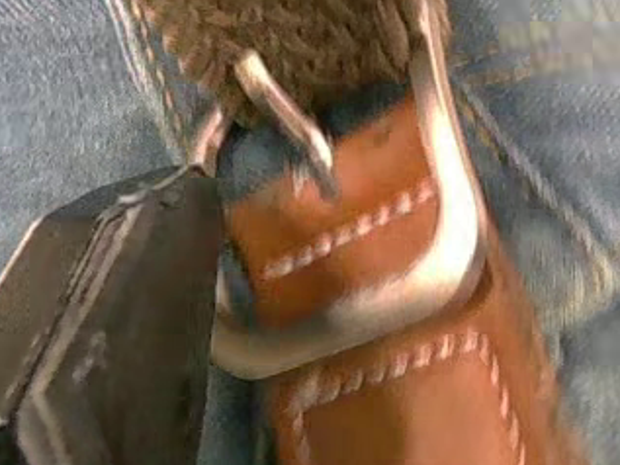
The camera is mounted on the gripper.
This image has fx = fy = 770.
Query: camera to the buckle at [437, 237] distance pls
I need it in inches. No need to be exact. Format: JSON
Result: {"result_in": 4}
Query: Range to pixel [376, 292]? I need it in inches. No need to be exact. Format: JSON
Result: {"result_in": 4}
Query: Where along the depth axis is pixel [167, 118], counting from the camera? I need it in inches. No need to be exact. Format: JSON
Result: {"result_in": 4}
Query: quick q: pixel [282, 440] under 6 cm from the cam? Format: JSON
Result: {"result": false}
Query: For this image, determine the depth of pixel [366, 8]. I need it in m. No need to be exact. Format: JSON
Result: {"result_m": 0.09}
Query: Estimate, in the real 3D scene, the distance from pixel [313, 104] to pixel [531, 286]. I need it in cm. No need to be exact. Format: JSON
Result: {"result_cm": 4}
